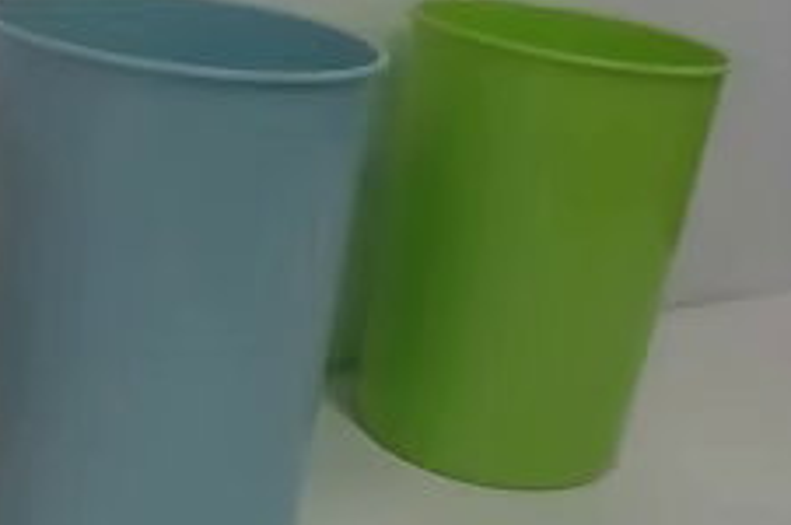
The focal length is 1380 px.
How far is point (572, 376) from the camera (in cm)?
66.1
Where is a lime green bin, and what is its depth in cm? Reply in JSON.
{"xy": [526, 232], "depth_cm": 62.5}
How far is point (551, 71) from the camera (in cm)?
59.7
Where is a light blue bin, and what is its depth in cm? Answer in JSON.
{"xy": [152, 292], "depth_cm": 48.9}
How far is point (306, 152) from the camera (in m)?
0.487
